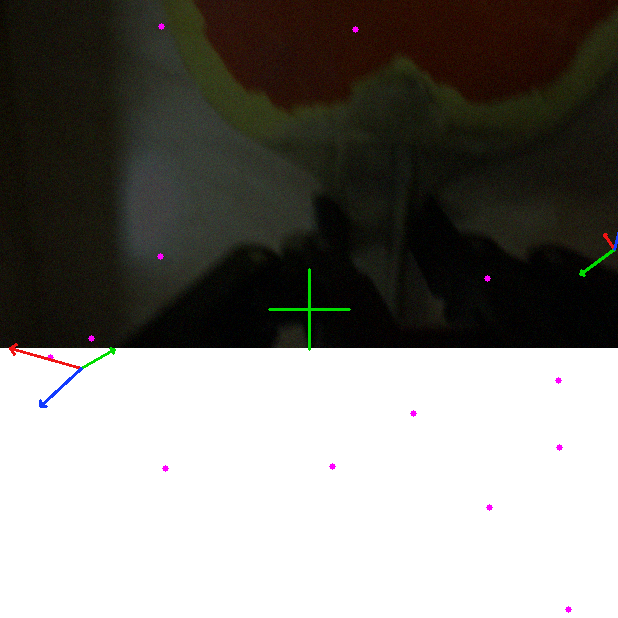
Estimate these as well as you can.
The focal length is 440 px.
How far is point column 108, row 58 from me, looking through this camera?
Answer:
15.5 centimeters.
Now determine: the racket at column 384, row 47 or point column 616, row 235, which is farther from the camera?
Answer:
Point column 616, row 235.
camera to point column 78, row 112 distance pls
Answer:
16.3 centimeters.
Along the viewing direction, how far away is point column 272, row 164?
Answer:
16.5 centimeters.
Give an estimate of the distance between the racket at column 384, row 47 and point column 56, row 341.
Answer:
19.7 centimeters.
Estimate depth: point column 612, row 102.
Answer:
14.9 centimeters.
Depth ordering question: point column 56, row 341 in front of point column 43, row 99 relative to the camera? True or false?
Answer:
False.
